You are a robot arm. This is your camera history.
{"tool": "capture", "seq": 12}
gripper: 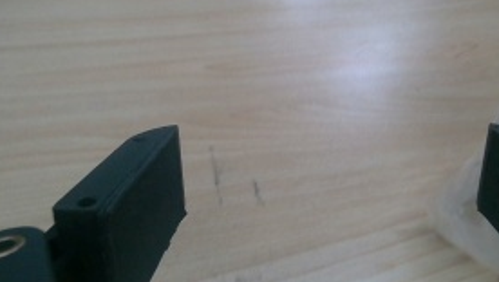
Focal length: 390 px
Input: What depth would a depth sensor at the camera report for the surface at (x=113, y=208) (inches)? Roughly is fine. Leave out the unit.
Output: 3
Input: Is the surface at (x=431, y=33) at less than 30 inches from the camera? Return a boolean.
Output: True
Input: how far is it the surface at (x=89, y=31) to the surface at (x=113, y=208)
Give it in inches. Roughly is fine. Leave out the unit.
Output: 12
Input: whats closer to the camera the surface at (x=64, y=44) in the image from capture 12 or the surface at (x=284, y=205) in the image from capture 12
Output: surface at (x=284, y=205) in the image from capture 12
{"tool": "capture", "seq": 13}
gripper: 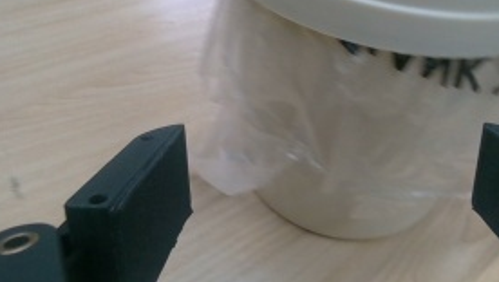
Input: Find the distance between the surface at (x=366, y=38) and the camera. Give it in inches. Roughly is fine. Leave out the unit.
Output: 4
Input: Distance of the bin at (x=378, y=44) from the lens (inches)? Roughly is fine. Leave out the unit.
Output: 4
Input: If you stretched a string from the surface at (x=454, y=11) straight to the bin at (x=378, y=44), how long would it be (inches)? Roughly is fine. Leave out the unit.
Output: 1
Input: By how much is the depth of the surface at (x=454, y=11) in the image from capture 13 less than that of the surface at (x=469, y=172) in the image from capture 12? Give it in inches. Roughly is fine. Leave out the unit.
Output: 4
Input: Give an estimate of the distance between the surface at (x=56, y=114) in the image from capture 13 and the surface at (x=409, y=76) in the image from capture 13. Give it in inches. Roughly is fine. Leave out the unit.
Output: 9
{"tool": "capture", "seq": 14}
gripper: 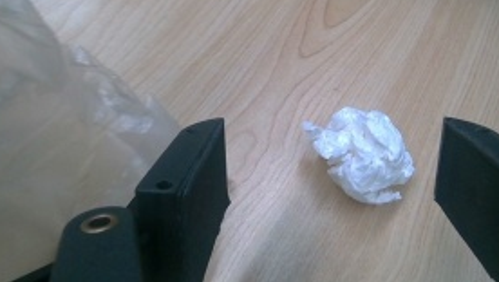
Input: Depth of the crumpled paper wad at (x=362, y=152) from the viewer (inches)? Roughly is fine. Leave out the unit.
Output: 6
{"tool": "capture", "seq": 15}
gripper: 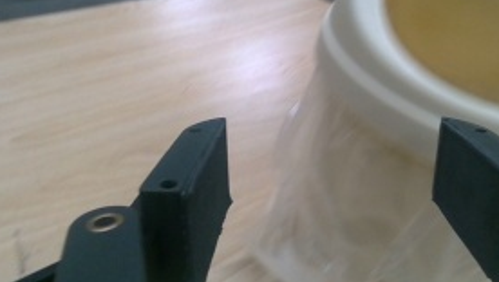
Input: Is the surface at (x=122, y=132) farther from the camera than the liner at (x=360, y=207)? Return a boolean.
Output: True
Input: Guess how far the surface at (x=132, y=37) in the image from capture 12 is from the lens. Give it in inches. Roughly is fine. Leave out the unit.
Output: 13
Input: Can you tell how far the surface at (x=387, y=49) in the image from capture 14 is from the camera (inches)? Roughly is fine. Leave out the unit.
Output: 8
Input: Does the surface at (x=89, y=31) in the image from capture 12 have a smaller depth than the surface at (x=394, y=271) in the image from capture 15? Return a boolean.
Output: False
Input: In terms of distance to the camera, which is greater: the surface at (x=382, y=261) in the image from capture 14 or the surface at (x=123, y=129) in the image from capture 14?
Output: surface at (x=123, y=129) in the image from capture 14
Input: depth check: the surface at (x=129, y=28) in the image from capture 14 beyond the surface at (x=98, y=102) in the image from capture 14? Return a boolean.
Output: True
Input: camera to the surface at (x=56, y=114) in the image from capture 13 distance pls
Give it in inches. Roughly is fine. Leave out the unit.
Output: 11
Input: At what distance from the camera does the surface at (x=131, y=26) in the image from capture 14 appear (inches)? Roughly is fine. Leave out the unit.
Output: 8
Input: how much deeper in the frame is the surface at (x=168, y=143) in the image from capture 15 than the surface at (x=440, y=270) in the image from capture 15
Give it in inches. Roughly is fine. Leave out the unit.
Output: 6
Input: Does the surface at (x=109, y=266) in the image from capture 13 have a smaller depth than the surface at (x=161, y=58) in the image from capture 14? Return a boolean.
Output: True
